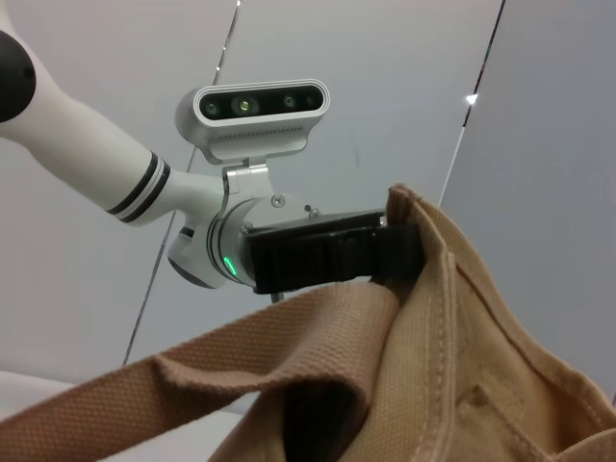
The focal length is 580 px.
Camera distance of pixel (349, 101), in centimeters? It's roughly 89.8 centimeters from the lens.
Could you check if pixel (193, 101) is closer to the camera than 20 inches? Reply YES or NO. YES
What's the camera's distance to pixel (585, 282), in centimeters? 68.6 centimeters or so.
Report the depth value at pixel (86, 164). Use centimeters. I'd say 41.7 centimeters.
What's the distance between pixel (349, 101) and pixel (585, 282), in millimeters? They're about 426 millimeters apart.
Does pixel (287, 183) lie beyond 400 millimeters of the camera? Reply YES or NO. YES
